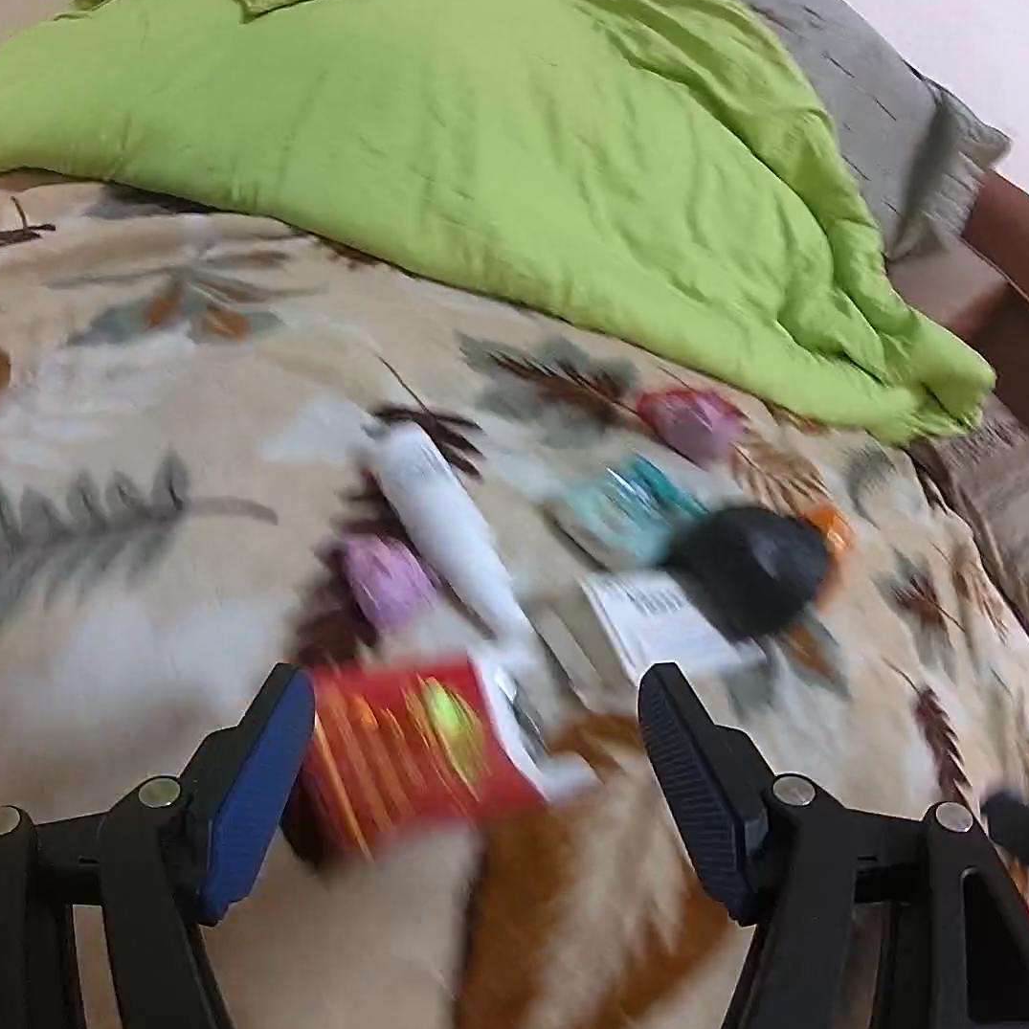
Q: which direction does the white tube need to be dragged to reach the black crumpled bag near 751,563, right or left?
A: Right.
Q: With the gripper fingers opening to 2 inches, is the purple wad too wide to fit between them? Answer yes or no.
A: No.
Q: From the purple wad, which vertical direction in the image leads to the red cigarette box near 416,754? Say up or down.
A: Down.
Q: Compared with the red cigarette box near 416,754, which side is the black crumpled bag near 751,563 on in the image, left or right?
A: Right.
Q: To reach the black crumpled bag near 751,563, does the purple wad need to go left or right, judging by the image?
A: Right.
Q: To reach where the red cigarette box near 416,754 sits, must the black crumpled bag near 751,563 move closer to the camera or farther from the camera?
A: Closer.
